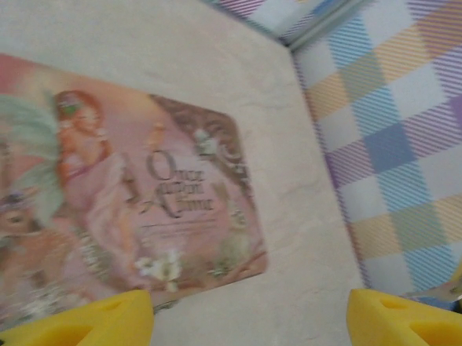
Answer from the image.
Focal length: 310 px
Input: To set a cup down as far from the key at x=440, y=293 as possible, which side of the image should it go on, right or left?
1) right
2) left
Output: 2)
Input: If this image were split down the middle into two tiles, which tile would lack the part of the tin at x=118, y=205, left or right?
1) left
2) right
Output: 2)
